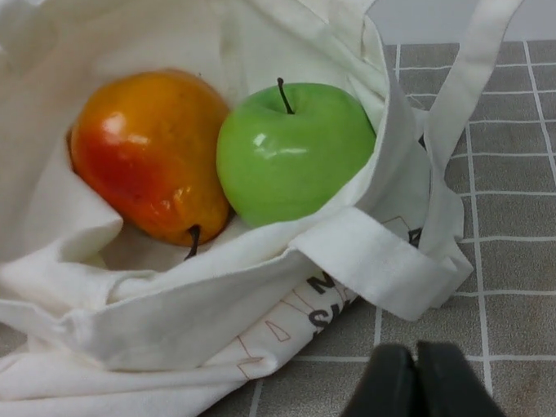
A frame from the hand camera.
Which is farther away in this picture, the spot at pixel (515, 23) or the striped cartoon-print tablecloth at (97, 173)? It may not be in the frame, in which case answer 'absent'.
absent
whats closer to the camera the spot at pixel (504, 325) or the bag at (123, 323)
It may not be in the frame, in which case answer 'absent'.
bag at (123, 323)
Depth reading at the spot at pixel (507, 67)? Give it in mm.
523
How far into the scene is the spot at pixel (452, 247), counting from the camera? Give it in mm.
360
